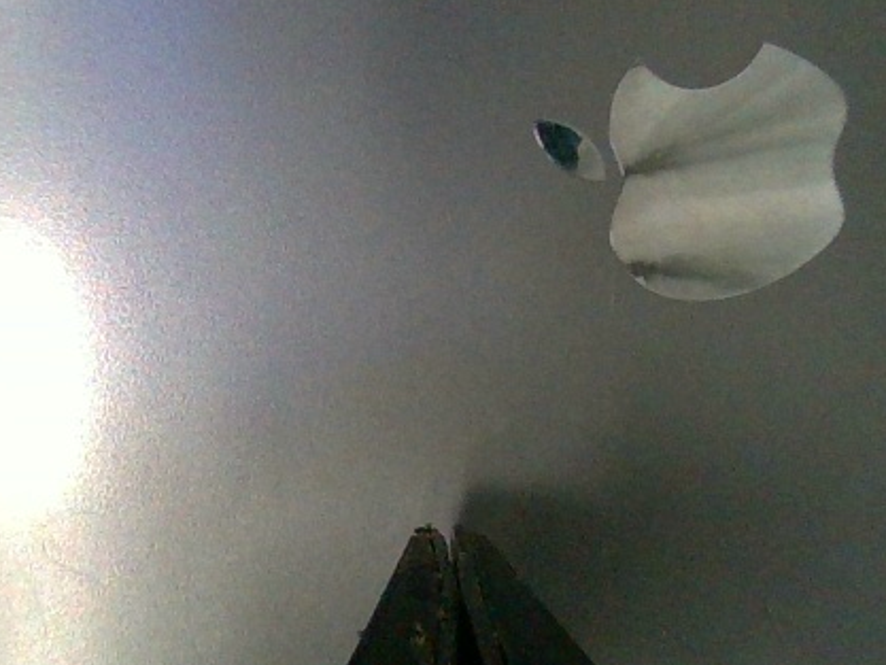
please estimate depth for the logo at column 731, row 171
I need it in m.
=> Roughly 0.105m from the viewpoint.
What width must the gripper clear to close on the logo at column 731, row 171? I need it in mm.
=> Something like 27mm.
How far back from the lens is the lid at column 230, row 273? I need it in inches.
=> The depth is 4.2in.
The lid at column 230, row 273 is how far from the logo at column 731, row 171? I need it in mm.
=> Roughly 64mm.
